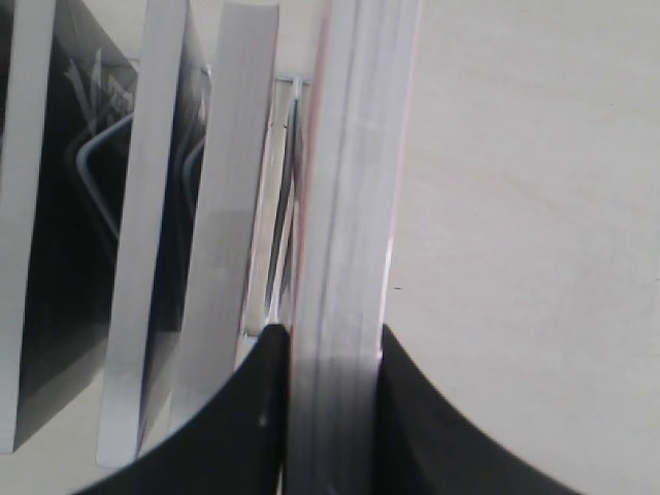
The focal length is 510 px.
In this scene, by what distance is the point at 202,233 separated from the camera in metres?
0.157

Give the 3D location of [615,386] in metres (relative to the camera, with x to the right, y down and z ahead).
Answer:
(0.214, 0.119, 0.383)

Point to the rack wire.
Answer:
[297, 91]

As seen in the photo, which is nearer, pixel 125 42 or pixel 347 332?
pixel 347 332

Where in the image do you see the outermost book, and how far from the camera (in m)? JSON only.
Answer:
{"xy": [356, 186], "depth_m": 0.085}

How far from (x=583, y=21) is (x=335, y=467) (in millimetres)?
410

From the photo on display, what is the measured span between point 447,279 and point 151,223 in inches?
10.39

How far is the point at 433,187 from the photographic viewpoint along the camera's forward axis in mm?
377

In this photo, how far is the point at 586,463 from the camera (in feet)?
1.248

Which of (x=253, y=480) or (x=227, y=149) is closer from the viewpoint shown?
(x=253, y=480)

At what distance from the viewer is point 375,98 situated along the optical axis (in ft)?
0.277

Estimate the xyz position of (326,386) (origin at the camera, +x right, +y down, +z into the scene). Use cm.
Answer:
(0.0, 2.7, 8.6)

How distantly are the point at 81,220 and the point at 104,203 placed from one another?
0.012 metres

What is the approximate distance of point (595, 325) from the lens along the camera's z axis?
383 mm

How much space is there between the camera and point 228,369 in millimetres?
157

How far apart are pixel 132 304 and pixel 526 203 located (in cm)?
31.0

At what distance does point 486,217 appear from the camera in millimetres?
380

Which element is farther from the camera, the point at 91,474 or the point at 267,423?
the point at 91,474

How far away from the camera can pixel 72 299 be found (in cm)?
19.5
